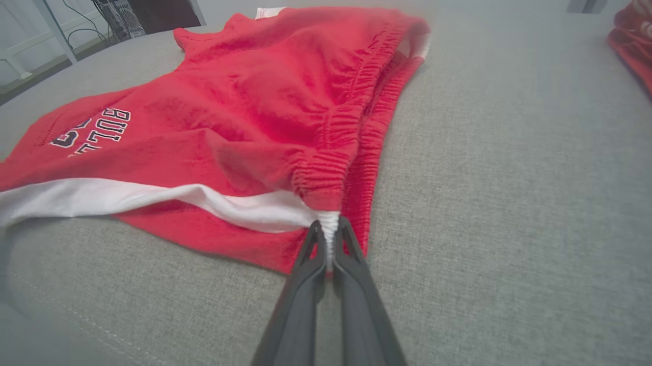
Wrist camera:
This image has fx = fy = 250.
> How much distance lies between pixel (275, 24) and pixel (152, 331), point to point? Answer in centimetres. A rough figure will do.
Roughly 26 centimetres in a straight line.
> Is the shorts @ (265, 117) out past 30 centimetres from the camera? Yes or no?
no
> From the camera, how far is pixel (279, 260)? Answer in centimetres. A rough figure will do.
Roughly 11 centimetres.
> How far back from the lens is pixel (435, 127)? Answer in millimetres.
Roughly 151 millimetres.
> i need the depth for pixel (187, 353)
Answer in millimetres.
Close to 111 millimetres.
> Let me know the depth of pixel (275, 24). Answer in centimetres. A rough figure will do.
Roughly 24 centimetres from the viewpoint.
